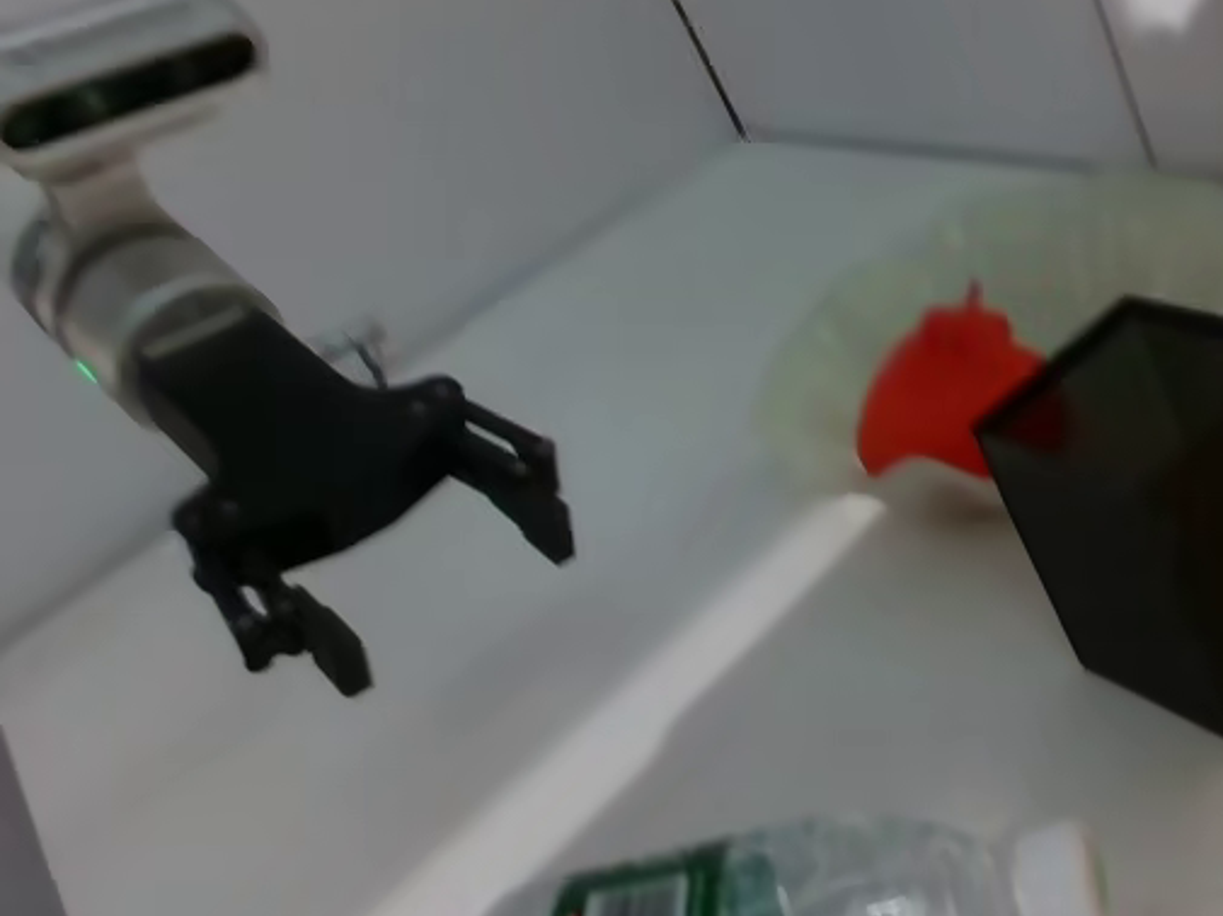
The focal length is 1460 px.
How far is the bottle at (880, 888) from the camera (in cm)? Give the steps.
Real size ≈ 16.8 cm
Endpoints: (529, 888), (1098, 888)
Apparent size = 1098 − 529 = 569 px
Depth = focal length × real size / apparent size = 1460 × 16.8 / 569 = 43.1 cm
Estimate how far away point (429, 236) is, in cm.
98.6
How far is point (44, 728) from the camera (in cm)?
77.6
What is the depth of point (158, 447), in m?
0.928
